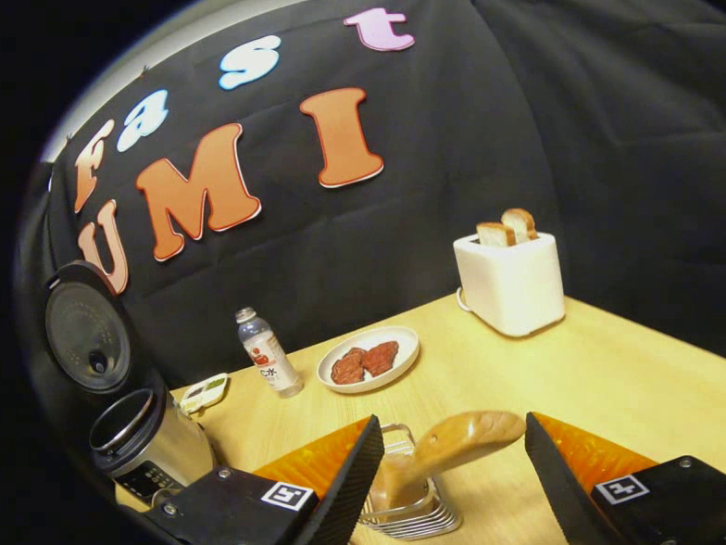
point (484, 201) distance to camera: 72.6 cm.
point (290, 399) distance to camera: 50.9 cm.
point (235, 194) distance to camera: 69.0 cm.
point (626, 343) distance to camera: 26.4 cm.
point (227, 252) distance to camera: 72.2 cm.
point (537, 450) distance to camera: 9.6 cm.
